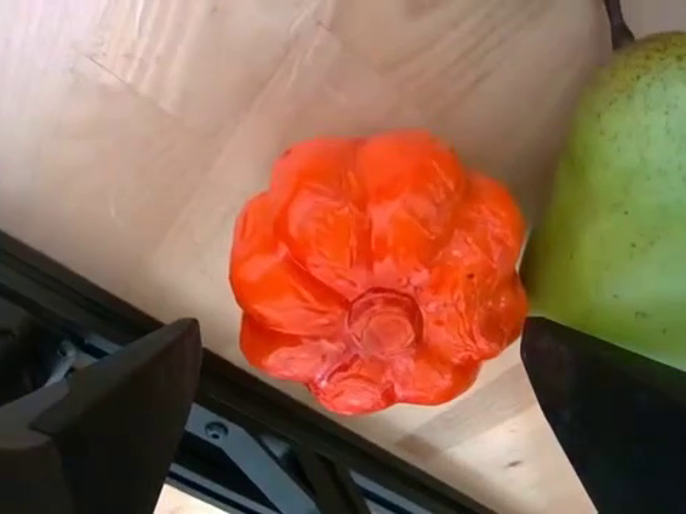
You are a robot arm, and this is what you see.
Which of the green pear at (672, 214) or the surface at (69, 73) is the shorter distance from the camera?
The green pear at (672, 214).
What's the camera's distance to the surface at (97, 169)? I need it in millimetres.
Approximately 146 mm.
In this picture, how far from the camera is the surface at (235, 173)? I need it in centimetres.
Approximately 15 cm.
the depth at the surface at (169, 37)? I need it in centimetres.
Approximately 12 cm.
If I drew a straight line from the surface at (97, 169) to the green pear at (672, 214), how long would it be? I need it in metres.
Approximately 0.16 m.
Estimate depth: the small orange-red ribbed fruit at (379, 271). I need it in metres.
Approximately 0.09 m.
